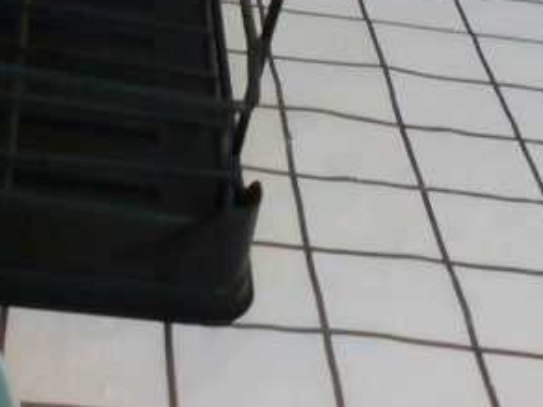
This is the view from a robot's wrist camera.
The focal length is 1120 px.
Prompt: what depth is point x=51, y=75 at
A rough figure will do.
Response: 33 centimeters, roughly.

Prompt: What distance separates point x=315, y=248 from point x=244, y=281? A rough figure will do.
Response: My estimate is 5 centimeters.

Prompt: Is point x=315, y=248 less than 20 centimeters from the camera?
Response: no

